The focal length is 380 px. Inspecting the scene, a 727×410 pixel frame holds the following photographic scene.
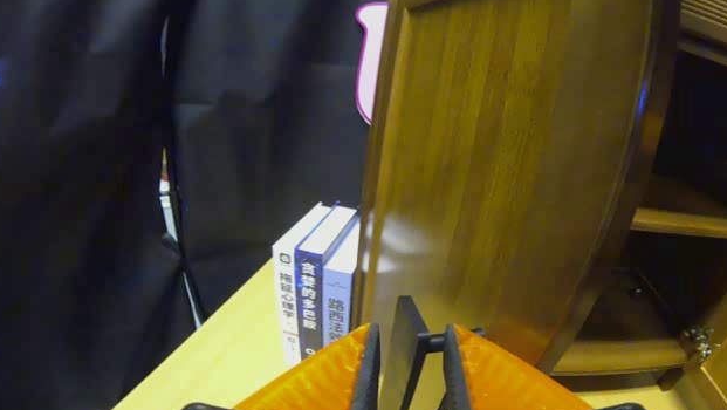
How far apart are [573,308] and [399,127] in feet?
0.789

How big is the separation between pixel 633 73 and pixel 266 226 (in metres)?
0.773

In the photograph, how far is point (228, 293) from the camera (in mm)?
816

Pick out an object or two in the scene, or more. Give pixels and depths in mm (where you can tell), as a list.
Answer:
- dark handle (404, 366)
- counter (215, 366): 503 mm

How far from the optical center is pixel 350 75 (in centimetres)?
64.3

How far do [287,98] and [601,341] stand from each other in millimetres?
724

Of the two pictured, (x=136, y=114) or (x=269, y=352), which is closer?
(x=136, y=114)

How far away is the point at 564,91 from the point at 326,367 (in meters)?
0.127

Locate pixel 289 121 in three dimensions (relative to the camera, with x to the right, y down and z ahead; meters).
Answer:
(-0.143, -0.176, 0.686)

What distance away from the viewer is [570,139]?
10.4 centimetres

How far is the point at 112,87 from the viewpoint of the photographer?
15.66 inches

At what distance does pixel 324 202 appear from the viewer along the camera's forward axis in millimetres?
770

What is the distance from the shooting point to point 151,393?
414 mm

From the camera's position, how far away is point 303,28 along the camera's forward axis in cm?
58.8

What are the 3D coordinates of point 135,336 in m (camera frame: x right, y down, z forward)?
(-0.488, 0.329, 0.644)

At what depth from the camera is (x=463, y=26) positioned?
0.193 m

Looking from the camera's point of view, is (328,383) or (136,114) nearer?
(328,383)

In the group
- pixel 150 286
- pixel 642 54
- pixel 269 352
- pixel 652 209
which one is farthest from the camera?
pixel 150 286
